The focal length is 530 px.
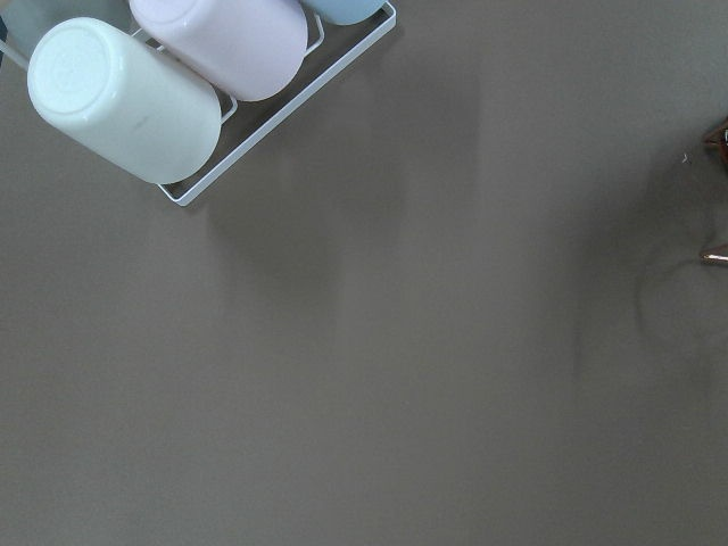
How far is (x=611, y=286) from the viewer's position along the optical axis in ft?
1.285

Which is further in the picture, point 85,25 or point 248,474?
point 248,474

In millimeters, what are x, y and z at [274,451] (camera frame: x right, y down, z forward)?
(-65, 127, 385)

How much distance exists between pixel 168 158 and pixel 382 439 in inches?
9.37

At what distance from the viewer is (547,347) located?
1.271ft

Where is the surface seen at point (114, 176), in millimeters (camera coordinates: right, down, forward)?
(-197, -78, 416)

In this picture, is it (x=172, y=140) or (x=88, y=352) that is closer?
(x=172, y=140)

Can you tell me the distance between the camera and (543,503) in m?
0.373

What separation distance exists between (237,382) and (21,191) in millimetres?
231

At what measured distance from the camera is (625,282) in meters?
0.391

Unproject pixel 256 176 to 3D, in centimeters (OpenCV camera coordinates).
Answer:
(-8.4, -7.7, 41.3)

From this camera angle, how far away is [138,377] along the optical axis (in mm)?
395

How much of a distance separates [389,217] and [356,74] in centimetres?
12.0

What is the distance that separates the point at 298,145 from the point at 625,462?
13.22 inches

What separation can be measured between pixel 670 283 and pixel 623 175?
0.088 metres

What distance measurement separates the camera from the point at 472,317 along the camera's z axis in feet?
1.286

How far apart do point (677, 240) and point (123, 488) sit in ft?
1.469

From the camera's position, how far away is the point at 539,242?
0.398 meters

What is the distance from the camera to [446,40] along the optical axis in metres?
0.421

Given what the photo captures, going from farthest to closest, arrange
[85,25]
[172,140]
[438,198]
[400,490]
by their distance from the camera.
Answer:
[438,198] > [400,490] > [172,140] > [85,25]

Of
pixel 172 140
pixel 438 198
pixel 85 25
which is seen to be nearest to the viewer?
pixel 85 25

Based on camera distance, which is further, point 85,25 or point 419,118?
point 419,118

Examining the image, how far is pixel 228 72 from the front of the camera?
0.304 meters
